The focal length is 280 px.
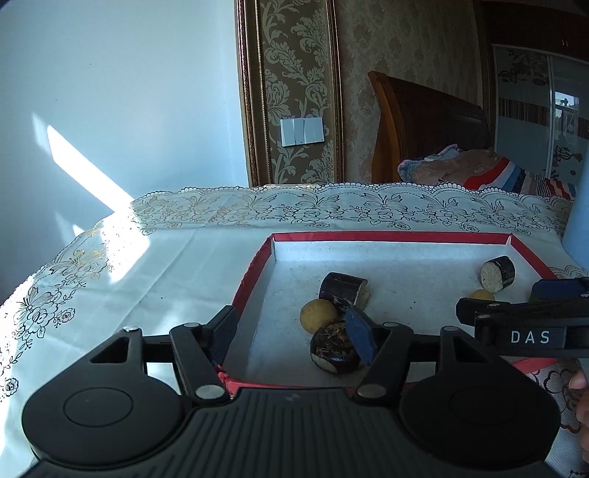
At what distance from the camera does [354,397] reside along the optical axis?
2.32 inches

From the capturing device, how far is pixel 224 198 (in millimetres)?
542

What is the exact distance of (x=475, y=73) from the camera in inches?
69.35

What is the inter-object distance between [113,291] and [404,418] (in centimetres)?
32.6

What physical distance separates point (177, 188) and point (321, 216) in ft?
1.70

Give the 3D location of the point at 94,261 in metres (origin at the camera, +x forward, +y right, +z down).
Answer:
(0.336, -0.303, 0.032)

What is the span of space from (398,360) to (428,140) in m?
1.43

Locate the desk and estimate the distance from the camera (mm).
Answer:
[166,264], 322 mm

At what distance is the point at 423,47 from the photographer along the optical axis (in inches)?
47.68

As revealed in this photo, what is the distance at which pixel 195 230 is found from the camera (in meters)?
0.41

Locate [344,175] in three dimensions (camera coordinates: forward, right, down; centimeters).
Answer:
(111.6, 20.8, -26.5)

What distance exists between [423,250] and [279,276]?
16.7 centimetres

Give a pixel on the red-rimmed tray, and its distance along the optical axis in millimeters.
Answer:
(387, 237), 297 millimeters

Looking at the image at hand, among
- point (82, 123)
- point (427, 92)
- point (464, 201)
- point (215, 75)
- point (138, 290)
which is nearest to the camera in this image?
point (138, 290)

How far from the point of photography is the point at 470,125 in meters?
1.66

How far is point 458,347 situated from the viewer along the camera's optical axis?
80 millimetres

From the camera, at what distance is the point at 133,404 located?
0.157ft

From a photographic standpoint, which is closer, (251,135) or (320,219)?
(320,219)

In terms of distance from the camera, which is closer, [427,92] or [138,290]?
[138,290]
